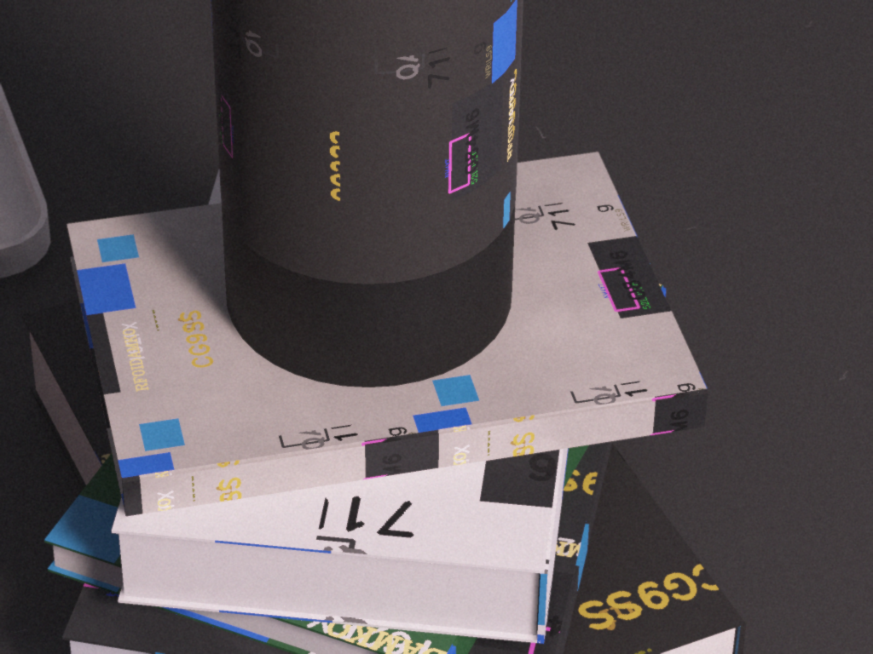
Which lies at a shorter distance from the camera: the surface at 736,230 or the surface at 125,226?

surface at 125,226

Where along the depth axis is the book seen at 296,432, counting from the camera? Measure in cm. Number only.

80.8

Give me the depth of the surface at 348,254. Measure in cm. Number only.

79.0

